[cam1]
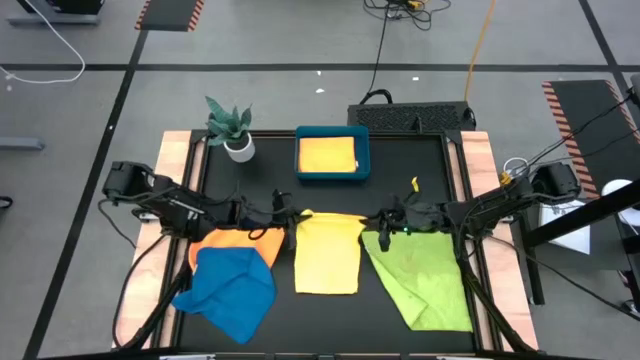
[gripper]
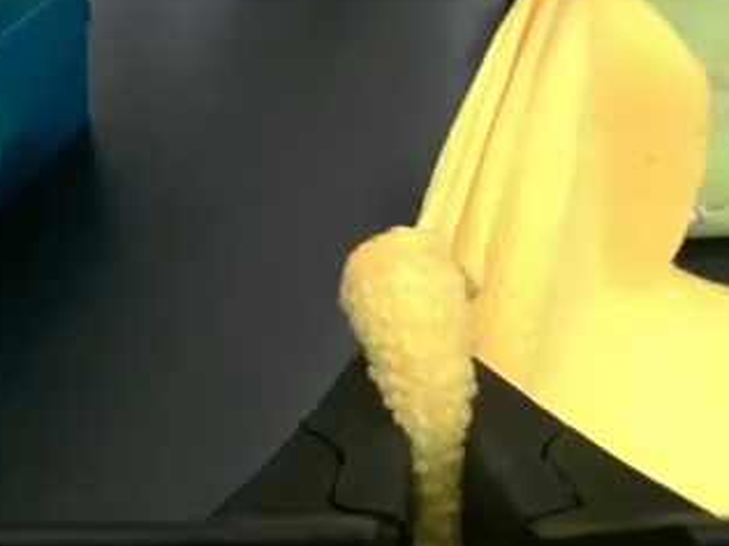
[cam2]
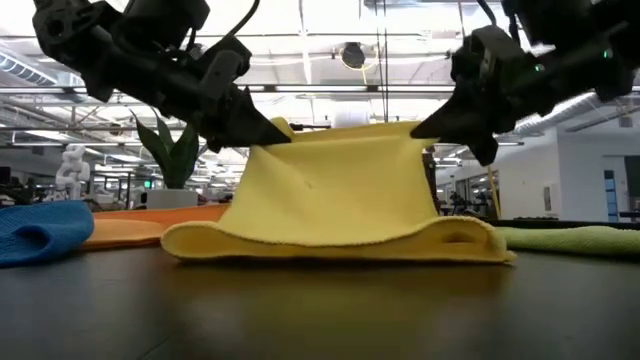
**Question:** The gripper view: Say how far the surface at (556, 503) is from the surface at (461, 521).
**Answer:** approximately 2.0 cm

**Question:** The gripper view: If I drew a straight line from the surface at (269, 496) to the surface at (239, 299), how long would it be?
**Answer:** approximately 20.1 cm

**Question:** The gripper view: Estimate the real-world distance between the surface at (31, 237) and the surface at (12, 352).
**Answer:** approximately 5.2 cm

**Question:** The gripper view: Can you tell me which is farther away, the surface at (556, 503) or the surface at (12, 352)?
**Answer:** the surface at (12, 352)

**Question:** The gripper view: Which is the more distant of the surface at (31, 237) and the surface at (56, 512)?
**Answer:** the surface at (31, 237)

